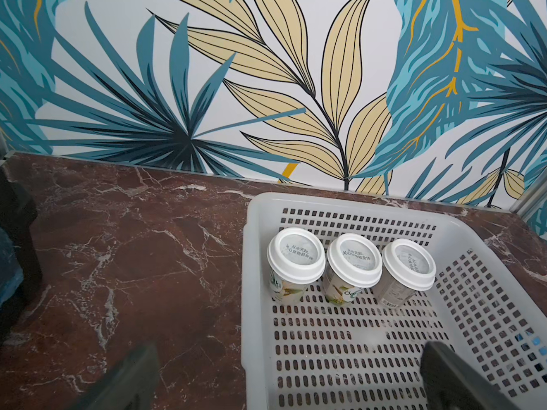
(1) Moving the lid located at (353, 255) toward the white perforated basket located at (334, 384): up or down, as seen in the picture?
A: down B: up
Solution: A
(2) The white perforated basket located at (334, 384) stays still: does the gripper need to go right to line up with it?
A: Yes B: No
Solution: A
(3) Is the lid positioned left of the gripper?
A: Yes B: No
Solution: B
